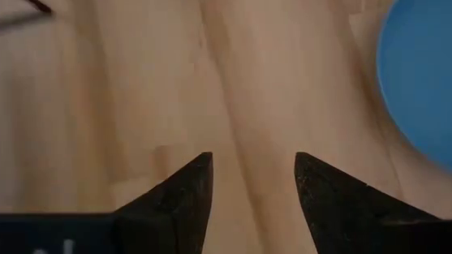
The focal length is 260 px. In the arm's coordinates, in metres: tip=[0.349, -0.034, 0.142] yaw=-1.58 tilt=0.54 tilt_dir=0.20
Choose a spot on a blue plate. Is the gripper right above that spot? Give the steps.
Blue plate: at (444, 78)
Spot straight below the gripper: (264, 167)
Gap right in the picture ≈ 0.166 m
Gap up in the picture ≈ 0.081 m
Picture right, in the arm's axes = (cos(yaw), sin(yaw)) = (cos(-1.58), sin(-1.58)) = (-0.009, -1.000)
Picture up, in the arm's axes = (-sin(yaw), cos(yaw)) = (1.000, -0.009)
Move = gap right · picture right + gap up · picture up = 0.166 · (-0.009, -1.000) + 0.081 · (1.000, -0.009) = (0.080, -0.167) m
Target = tip + move = (0.349, -0.034) + (0.080, -0.167) = (0.429, -0.201) m
Distance to move = √(0.080² + (-0.167)²) = 0.185 m
Lined up (within 0.02 m)? 0.185 ≥ 0.02, so no
